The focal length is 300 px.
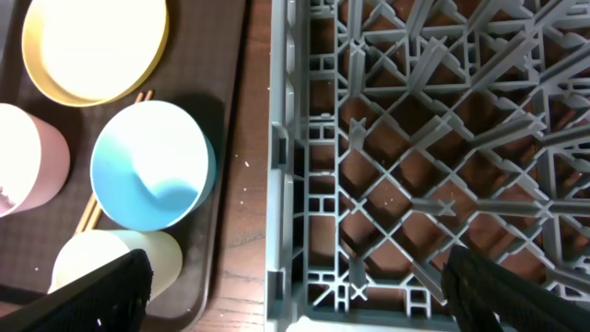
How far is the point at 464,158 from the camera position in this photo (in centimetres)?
25.5

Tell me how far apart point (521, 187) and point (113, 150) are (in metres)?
0.37

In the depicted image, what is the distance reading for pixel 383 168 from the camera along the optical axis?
10.29 inches

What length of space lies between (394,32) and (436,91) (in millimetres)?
67

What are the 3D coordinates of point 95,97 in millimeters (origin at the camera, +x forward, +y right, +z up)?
(340, -226, 77)

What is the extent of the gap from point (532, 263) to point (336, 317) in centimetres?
17.0

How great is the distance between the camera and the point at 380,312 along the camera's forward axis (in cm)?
26.2

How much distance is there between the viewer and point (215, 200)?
0.30 meters

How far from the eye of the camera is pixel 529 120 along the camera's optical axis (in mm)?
179

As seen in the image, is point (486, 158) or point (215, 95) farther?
point (215, 95)

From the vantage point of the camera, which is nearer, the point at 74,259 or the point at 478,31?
the point at 74,259

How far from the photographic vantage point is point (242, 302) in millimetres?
292

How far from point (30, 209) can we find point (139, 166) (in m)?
0.15

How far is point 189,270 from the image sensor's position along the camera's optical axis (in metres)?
0.30

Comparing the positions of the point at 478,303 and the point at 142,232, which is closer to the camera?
the point at 478,303

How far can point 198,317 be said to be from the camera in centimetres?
28.3

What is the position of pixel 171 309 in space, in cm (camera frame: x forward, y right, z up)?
(30.1, -12.2, -14.7)
